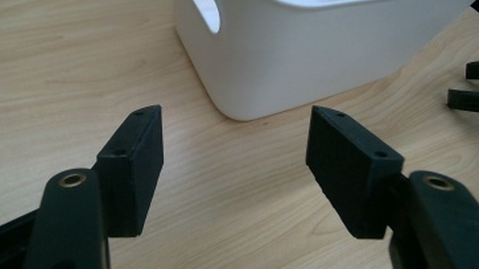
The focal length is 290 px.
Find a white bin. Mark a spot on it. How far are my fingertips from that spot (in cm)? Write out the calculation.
Where the fingertips would meet: at (233, 129), depth ≈ 11.4 cm
White bin: at (310, 21), depth ≈ 17.0 cm
Forward = object depth - fingertip depth = 17.0 - 11.4 = 5.6 cm
Right of the fingertips ≈ 5.1 cm
Down from the fingertips ≈ -6.1 cm
Total distance = sqrt(forward^2 + right^2 + down^2) = sqrt(5.6^2 + 5.1^2 + (-6.1)^2) = 9.7 cm
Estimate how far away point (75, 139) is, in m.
0.251
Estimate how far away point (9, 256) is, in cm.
6.2
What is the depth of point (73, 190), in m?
0.064
